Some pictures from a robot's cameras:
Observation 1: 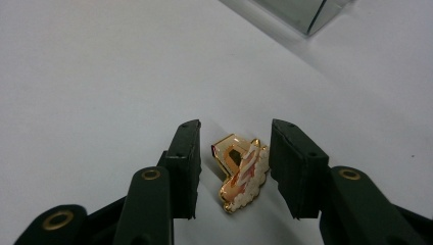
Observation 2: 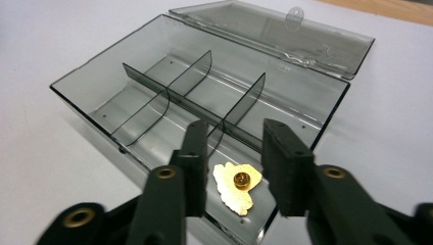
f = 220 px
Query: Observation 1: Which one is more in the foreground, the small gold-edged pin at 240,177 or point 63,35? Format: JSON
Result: {"result": "small gold-edged pin at 240,177"}
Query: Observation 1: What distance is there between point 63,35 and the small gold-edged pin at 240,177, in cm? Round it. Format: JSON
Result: {"result_cm": 15}
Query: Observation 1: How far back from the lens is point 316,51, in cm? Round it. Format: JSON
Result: {"result_cm": 15}
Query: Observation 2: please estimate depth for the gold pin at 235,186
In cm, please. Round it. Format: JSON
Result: {"result_cm": 15}
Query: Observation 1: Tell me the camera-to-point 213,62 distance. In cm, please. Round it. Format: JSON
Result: {"result_cm": 14}
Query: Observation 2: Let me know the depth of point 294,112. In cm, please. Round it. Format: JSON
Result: {"result_cm": 19}
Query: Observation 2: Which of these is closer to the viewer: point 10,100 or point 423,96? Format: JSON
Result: {"result": "point 423,96"}
